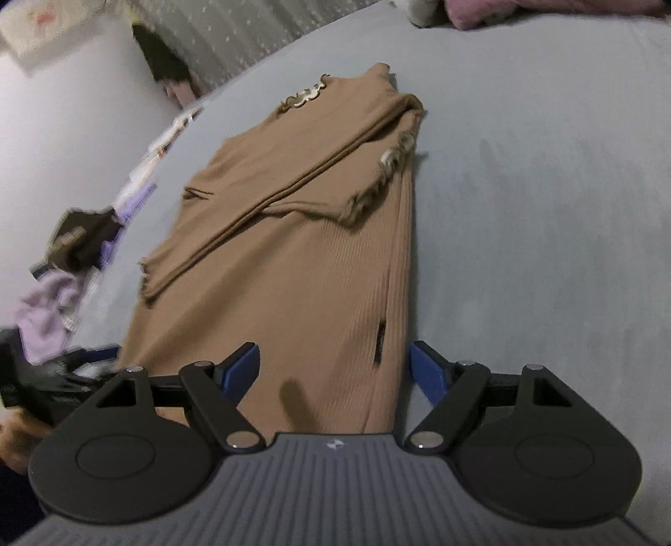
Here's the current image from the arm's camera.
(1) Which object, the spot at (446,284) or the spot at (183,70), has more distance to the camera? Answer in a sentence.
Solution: Comparing the spot at (446,284) with the spot at (183,70), the object at greater depth is the spot at (183,70).
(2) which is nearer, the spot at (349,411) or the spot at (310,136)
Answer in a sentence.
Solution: Checking the spot at (349,411) against the spot at (310,136), the one with less depth is the spot at (349,411).
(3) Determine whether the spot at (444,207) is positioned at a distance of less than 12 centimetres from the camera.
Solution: No.
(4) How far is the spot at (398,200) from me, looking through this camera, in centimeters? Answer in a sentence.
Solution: From the viewpoint of this photo, the spot at (398,200) is 21.2 centimetres away.
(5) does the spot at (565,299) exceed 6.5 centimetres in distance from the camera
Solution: Yes.
